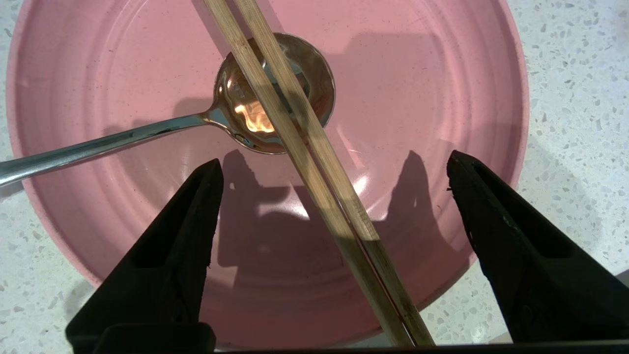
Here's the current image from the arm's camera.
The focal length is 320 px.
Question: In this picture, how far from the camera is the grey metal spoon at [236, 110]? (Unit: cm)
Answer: 13.1 cm.

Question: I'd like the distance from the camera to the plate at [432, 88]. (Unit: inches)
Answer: 5.8 in.

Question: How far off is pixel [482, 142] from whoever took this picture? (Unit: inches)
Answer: 5.4 in.

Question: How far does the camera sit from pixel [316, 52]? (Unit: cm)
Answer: 13.2 cm.

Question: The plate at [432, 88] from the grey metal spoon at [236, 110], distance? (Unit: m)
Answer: 0.089 m.

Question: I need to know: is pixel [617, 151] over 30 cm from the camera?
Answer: No.

